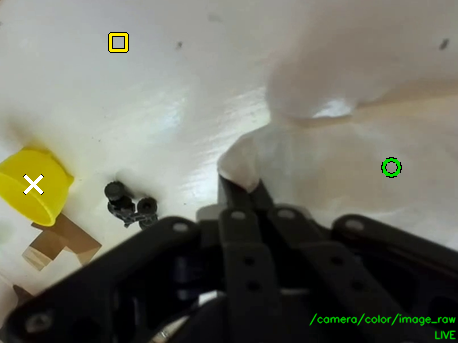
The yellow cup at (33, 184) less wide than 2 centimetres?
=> No.
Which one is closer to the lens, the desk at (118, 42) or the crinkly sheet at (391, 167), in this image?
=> crinkly sheet
